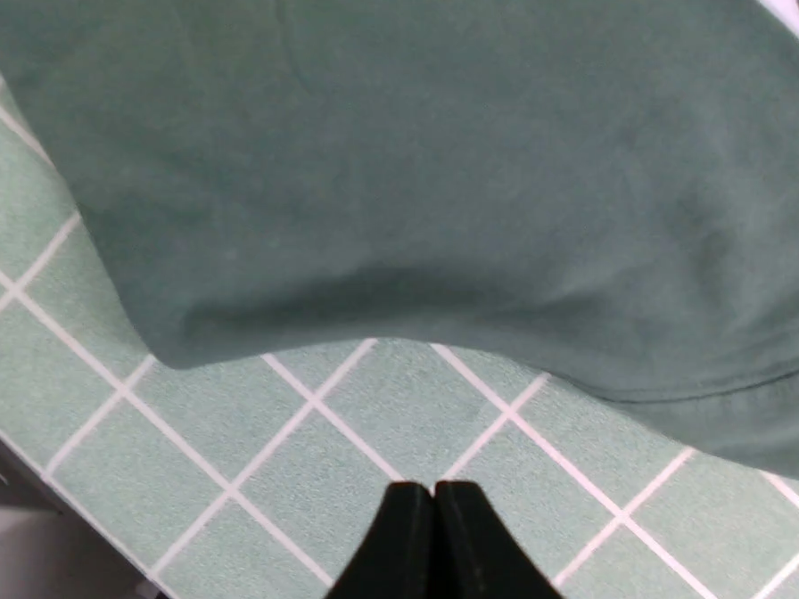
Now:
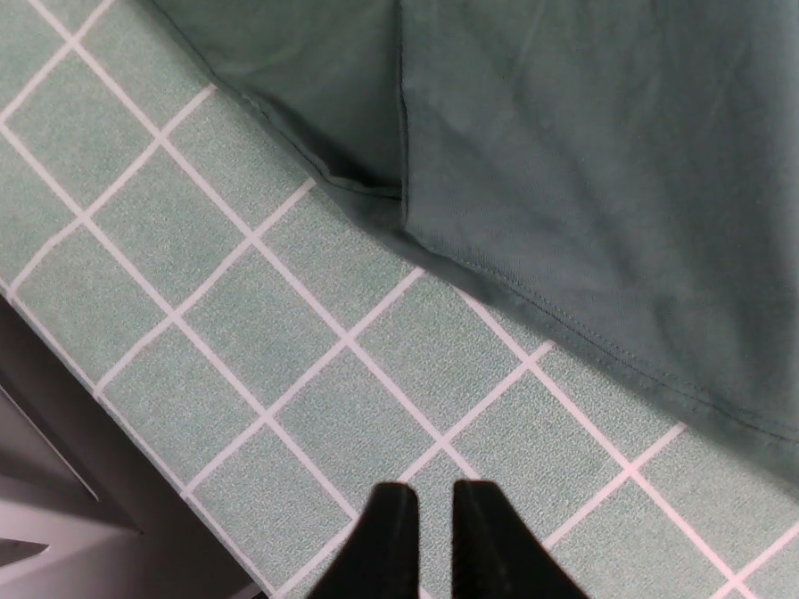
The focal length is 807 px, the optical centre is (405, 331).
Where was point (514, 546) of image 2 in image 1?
on the gripper
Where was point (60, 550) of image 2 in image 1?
out of view
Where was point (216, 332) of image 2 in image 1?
[61, 305]
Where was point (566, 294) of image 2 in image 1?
[424, 243]
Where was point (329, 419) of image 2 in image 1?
[189, 391]
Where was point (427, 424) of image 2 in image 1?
[293, 389]
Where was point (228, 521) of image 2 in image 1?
[90, 504]
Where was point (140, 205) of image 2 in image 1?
out of view
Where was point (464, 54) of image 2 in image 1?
out of view
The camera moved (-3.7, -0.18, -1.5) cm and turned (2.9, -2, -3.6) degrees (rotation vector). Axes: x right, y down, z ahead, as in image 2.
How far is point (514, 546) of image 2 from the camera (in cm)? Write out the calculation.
In image 1: it moves with the camera, so can't triangulate
Depth by eye ≈ 9.3 cm
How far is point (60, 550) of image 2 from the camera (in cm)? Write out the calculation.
In image 1: out of view, so can't triangulate
Depth by eye ≈ 45.9 cm
